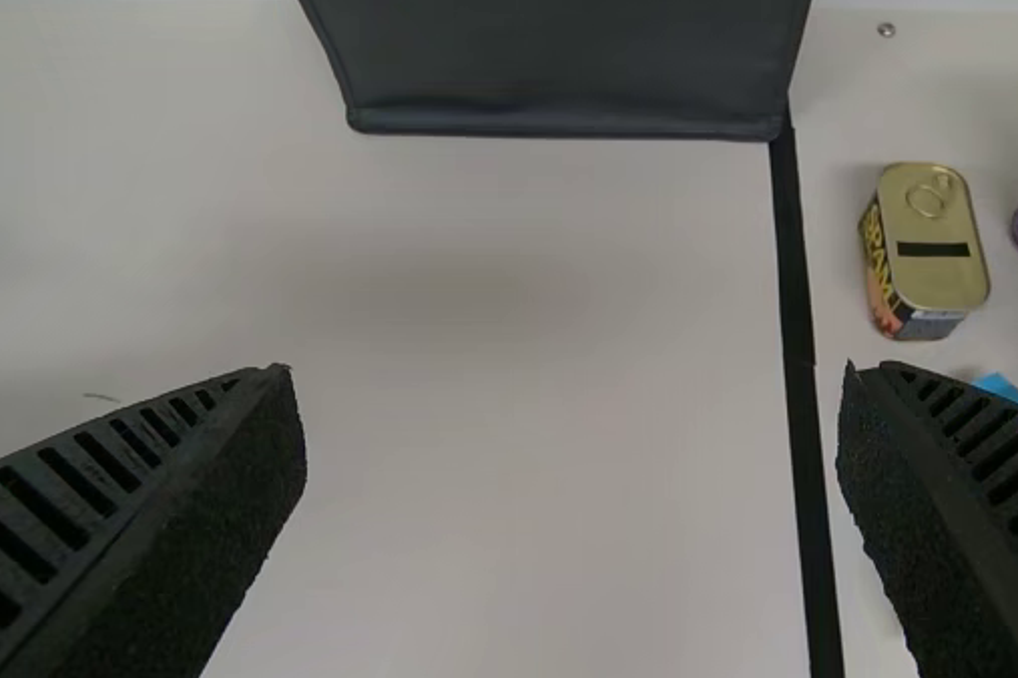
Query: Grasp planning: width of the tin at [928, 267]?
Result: roughly 2.5 inches
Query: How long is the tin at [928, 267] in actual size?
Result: roughly 4.3 inches
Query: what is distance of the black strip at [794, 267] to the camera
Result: roughly 19.8 inches
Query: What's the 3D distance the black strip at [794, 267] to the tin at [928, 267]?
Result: roughly 3.3 inches
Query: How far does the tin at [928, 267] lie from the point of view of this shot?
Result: roughly 17.8 inches
